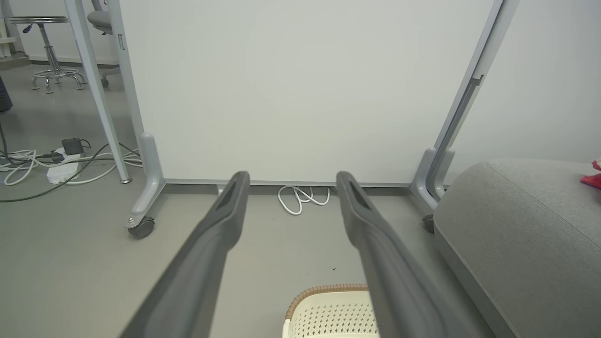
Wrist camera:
<question>Which has the lower depth value, point (453, 176) or point (482, 261)?</question>
<answer>point (482, 261)</answer>
<question>Identify the one closer to the camera: point (406, 196) or point (299, 177).</question>
<answer>point (299, 177)</answer>
<question>What's the range from the camera to point (165, 156)?</question>
<answer>728mm</answer>
<question>How far is point (324, 142) from where the picture was taken?</question>
<answer>766mm</answer>
<question>please estimate depth for point (425, 115)</question>
<answer>756mm</answer>
